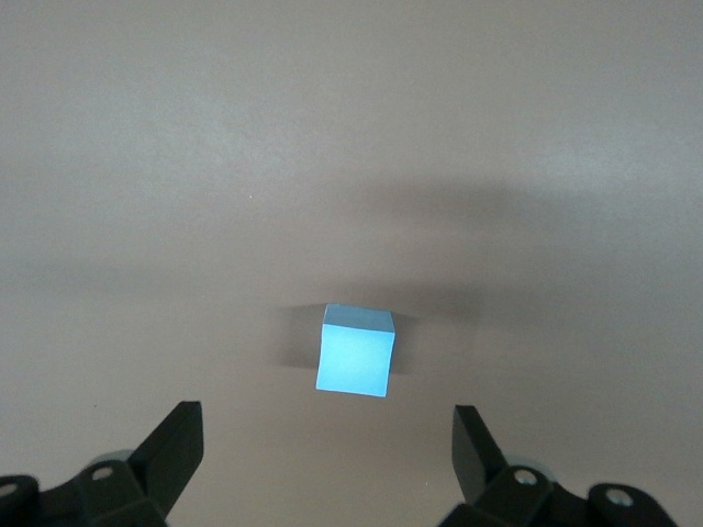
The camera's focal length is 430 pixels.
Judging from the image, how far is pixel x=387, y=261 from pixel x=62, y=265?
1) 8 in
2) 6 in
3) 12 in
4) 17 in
3
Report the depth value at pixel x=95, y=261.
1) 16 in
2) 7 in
1
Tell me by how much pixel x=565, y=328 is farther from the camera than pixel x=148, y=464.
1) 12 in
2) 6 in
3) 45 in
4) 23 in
1
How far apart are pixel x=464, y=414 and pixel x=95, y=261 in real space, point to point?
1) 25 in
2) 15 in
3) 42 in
2
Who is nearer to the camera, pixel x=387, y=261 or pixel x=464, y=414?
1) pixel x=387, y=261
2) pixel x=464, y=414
2
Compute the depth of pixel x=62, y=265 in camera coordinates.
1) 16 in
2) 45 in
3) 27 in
1
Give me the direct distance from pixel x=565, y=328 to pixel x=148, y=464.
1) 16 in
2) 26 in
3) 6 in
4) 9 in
1
